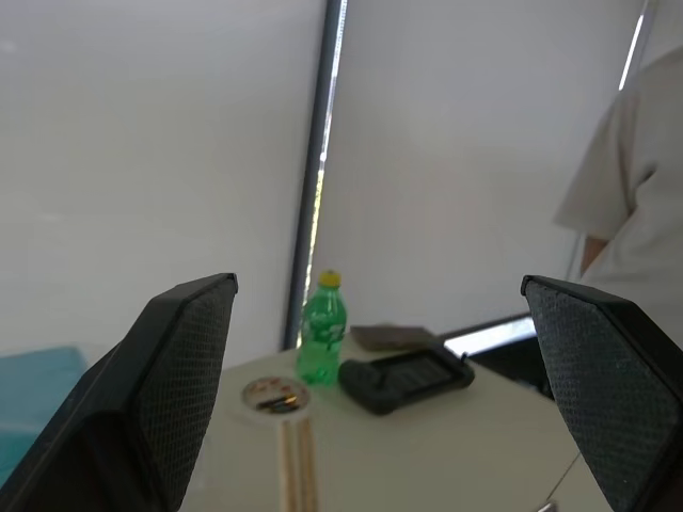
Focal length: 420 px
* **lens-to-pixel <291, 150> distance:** 0.864 meters
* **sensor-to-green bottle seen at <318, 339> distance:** 0.580 meters
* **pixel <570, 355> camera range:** 0.084 meters
